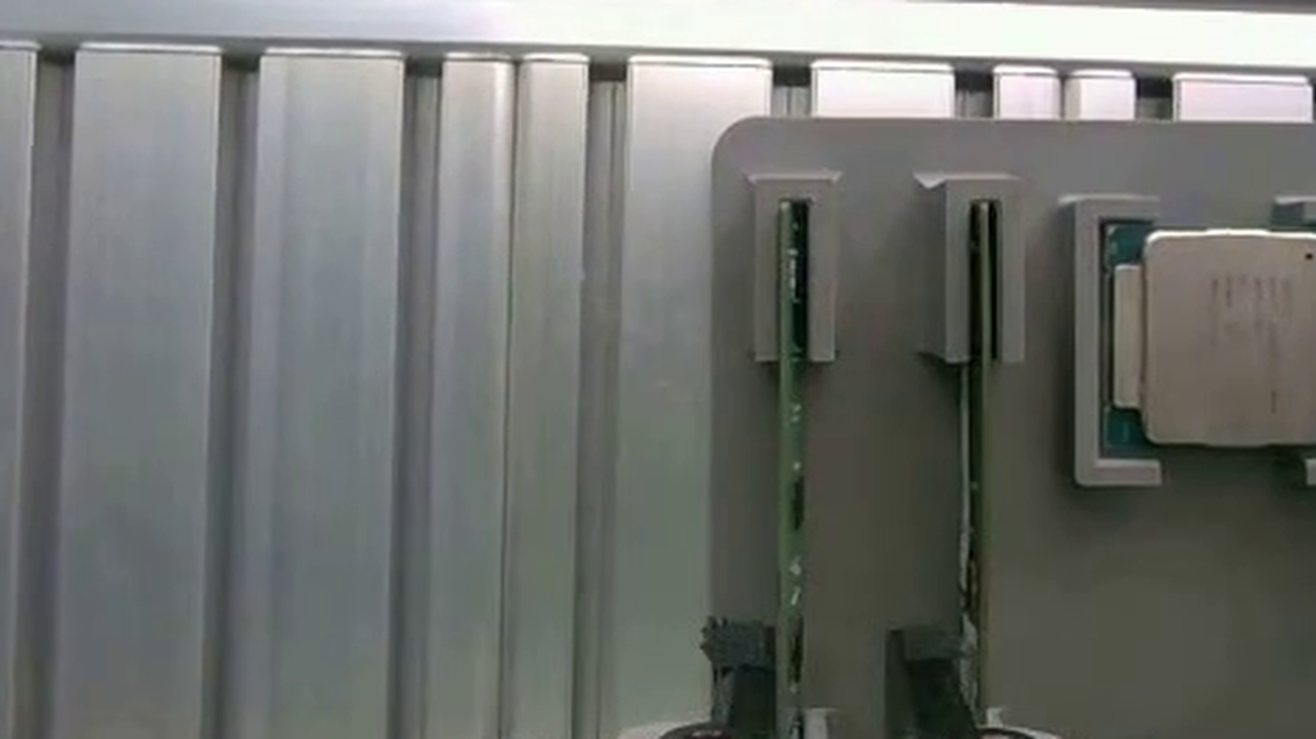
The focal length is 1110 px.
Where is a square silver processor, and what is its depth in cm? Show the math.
Location: (1236, 331)
Endpoints: (1237, 230), (1237, 446)
Size in pixels = 446 - 230 = 216 px
Real size: about 4.3 cm
Depth = focal length * real size / size in pixels = 1110 * 4.3 / 216 = 22.1 cm
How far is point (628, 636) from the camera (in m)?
0.234
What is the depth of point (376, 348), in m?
0.235
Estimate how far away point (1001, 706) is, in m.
0.228
